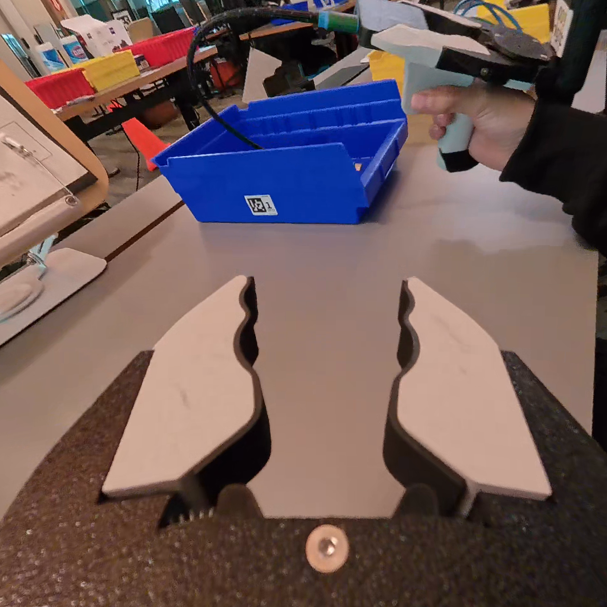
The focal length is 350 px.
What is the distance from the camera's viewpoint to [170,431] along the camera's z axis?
0.235 ft

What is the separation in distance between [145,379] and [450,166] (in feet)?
1.233

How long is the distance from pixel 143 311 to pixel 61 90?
1.720m

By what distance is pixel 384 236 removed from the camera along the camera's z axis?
395mm

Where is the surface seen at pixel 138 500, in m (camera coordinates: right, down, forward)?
(-0.028, 0.033, 0.061)

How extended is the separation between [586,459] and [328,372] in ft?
0.736

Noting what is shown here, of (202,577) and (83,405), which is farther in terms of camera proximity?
(83,405)

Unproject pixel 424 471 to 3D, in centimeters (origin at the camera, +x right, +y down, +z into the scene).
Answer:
(2.4, 3.3, 6.6)

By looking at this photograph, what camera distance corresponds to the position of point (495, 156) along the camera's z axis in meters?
0.326

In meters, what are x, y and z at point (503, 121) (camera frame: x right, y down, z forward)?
(0.177, -0.160, 0.297)

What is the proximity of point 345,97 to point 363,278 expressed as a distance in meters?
0.319

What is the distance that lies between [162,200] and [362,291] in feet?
1.567

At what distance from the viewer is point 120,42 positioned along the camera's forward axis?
7.202ft

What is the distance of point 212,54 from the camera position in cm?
202.3

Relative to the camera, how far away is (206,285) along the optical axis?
1.380 feet

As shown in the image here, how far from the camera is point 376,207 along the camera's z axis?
1.454 feet

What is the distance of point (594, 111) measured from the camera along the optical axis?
487mm

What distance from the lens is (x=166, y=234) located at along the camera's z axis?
54.8 cm

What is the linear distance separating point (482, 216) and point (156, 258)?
42.1 cm
